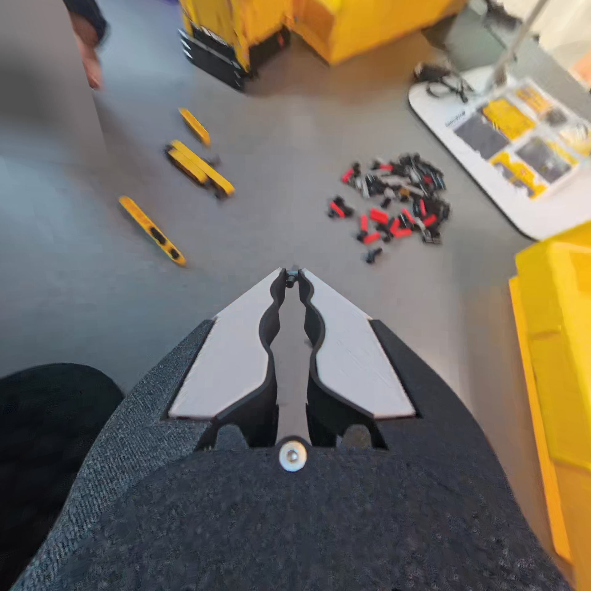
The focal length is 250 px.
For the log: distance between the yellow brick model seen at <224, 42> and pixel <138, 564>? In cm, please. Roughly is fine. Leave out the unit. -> 35
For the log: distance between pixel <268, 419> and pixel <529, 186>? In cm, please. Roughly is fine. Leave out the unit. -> 33
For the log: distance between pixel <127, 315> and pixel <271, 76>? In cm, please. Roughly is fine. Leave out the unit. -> 29
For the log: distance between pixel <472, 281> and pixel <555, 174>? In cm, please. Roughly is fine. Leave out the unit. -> 16
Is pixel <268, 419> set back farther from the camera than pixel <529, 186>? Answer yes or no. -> No
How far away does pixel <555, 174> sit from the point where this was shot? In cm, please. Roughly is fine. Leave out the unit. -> 25
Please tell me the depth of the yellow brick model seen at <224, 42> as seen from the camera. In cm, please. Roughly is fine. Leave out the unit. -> 24
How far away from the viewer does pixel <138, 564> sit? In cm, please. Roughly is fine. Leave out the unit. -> 4
